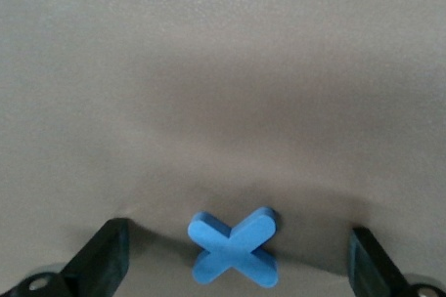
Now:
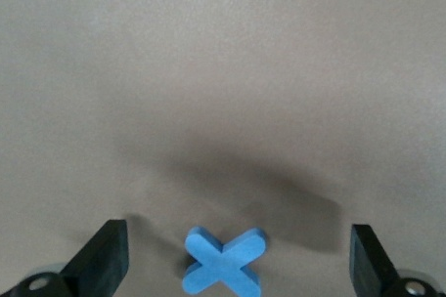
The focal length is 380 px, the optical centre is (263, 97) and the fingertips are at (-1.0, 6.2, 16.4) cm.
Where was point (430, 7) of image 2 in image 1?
out of view
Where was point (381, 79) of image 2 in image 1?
[386, 22]
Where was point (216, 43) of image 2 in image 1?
[189, 7]
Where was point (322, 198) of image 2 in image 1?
[333, 167]
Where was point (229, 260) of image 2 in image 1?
[238, 244]
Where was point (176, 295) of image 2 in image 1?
[188, 285]
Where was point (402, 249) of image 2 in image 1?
[432, 212]
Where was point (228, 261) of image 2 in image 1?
[237, 246]
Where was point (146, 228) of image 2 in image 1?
[148, 222]
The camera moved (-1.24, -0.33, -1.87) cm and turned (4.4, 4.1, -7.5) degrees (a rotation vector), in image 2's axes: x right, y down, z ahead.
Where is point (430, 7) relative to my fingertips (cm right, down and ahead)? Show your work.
Match in image 1: out of view, so can't triangulate
Depth by eye ≈ 14.4 cm
Right of the camera = (x − centre x) × depth ÷ focal length = (430 − 263) × 14.4 ÷ 380 = 6.3 cm
Down from the camera = (y − centre y) × depth ÷ focal length = (7 − 97) × 14.4 ÷ 380 = -3.4 cm
Offset = (right, down, depth) − fingertips = (6.3, -3.4, 14.4) − (-1.0, 6.2, 16.4) = (7.3, -9.6, -2.0) cm
Is that point where the fingertips would close? no
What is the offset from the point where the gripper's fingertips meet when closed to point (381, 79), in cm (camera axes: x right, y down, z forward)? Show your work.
Match in image 1: (386, 22)
Lens distortion: small
Without the rotation = (386, 22) rotated by (-4.4, -4.1, 7.5) degrees = (362, 67)
Shift in x = 362 − 381 = -19 px
Pixels from centre = 362 − 263 = 99 px
Depth = (focal length × move right − pixels from centre × move ahead) ÷ shift = (380 × (-1.24) − 99 × (-1.87)) ÷ (-19) = (-471.2 − (-185.13)) ÷ (-19) = -286.07 ÷ (-19) = 15.1 cm
Right of the camera = (x − centre x) × depth ÷ focal length = (381 − 263) × 15.1 ÷ 380 = 4.7 cm
Down from the camera = (y − centre y) × depth ÷ focal length = (79 − 97) × 15.1 ÷ 380 = -0.7 cm
Offset = (right, down, depth) − fingertips = (4.7, -0.7, 15.1) − (-1.0, 6.2, 16.4) = (5.7, -6.9, -1.3) cm
Is that point where the fingertips would close? no
